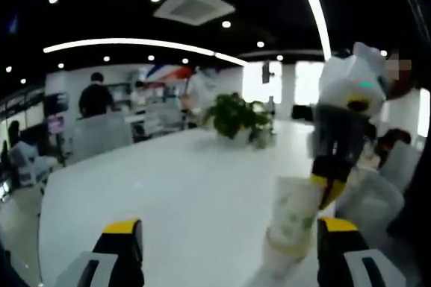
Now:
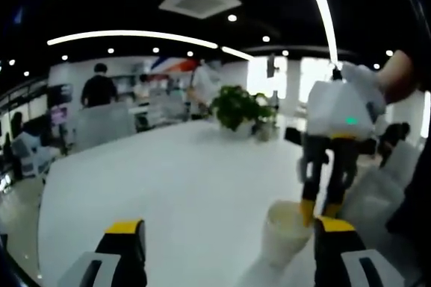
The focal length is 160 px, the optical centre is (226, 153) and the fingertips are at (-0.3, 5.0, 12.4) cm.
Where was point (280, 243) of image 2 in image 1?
[282, 253]
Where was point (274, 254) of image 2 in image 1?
[276, 264]
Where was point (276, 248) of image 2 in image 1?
[278, 258]
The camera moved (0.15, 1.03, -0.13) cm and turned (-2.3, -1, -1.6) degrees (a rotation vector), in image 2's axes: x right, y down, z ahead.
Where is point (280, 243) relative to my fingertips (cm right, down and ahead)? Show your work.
Match in image 1: (282, 253)
Lens distortion: too large to triangulate
Depth by eye ≈ 17.4 cm
Right of the camera ≈ 7.0 cm
Down from the camera ≈ 11.7 cm
From the fingertips = (right, down, depth) - fingertips = (7.0, 11.7, 17.4) - (-0.3, 5.0, 12.4) = (7.3, 6.7, 5.0) cm
Would the fingertips close on that exact spot? no
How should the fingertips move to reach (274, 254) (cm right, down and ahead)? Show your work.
Match in image 1: (276, 264)
Lens distortion: too large to triangulate
Depth by eye ≈ 19.0 cm
Right of the camera ≈ 7.0 cm
Down from the camera ≈ 14.6 cm
From the fingertips = (right, down, depth) - fingertips = (7.0, 14.6, 19.0) - (-0.3, 5.0, 12.4) = (7.3, 9.6, 6.6) cm
Would the fingertips close on that exact spot? no
